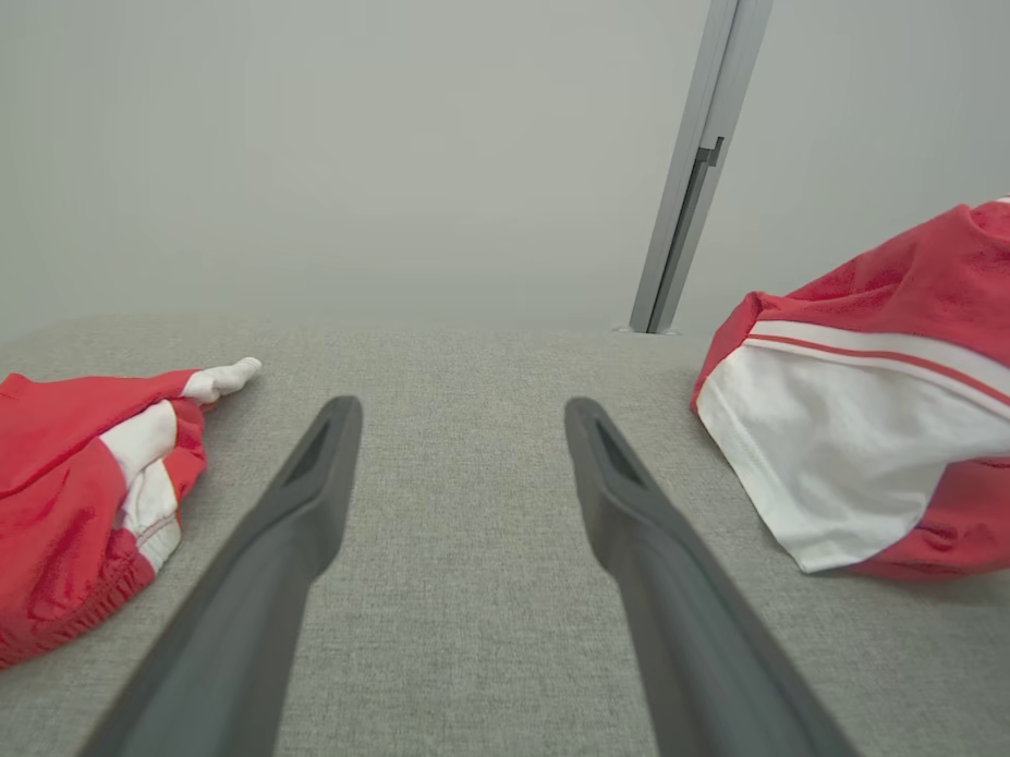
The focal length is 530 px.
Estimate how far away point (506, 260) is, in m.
0.72
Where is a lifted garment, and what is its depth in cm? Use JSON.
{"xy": [905, 380], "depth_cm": 22.3}
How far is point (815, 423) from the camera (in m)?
0.25
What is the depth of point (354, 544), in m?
0.23
